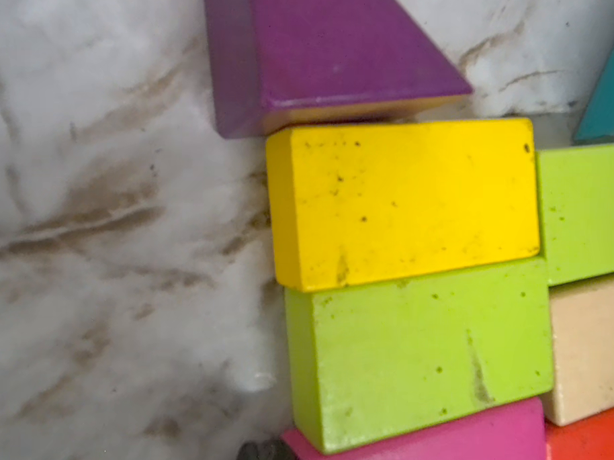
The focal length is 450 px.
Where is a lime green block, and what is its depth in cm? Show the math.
Pixel: (409, 353)
Opposite edges: (411, 278), (430, 424)
Apparent size = √((430 - 411)² + (424 - 278)²) = 147 px
Real size ≈ 2.9 cm
Distance = focal length · real size / apparent size = 450 · 2.9 / 147 = 8.9 cm
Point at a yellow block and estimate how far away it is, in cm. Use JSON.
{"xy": [391, 202], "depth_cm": 9.1}
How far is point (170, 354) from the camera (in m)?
0.09
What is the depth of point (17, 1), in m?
0.08
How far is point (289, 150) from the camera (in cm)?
8.5
